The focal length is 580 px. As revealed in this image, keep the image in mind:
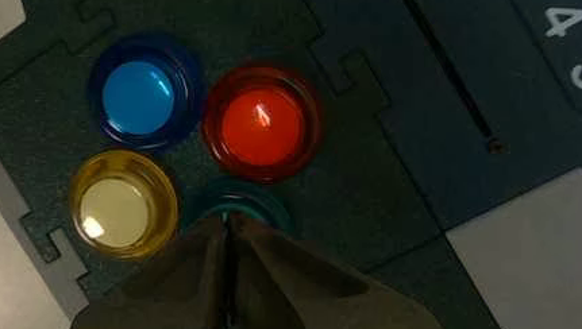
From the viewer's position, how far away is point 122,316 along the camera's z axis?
81 millimetres

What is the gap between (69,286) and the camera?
0.169 metres

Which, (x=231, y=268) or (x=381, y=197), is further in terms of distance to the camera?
(x=381, y=197)

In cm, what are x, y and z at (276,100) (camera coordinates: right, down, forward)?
(-0.4, -1.6, 14.8)

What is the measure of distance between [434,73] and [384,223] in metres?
0.042

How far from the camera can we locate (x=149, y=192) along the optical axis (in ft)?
0.511

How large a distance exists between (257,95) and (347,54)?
0.084 feet

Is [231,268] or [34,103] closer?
[231,268]

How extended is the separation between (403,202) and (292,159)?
0.105 ft

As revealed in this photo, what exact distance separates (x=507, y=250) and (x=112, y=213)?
105 mm

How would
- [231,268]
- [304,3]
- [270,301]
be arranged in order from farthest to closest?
[304,3] > [231,268] > [270,301]

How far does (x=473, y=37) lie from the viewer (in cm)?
15.1

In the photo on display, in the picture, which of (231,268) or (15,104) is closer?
(231,268)

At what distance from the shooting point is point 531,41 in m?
0.151

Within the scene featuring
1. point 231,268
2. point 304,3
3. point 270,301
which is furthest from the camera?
point 304,3

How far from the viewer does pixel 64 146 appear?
0.159 m

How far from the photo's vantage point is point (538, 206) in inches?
6.32

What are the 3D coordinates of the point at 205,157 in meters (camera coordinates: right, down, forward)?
(-0.024, -0.002, 0.160)

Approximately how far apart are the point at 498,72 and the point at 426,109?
19 mm

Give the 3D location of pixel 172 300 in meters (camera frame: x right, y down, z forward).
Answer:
(-0.018, 0.021, 0.087)

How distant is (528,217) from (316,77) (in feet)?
0.214

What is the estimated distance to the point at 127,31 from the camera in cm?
15.1

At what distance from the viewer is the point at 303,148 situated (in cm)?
15.3
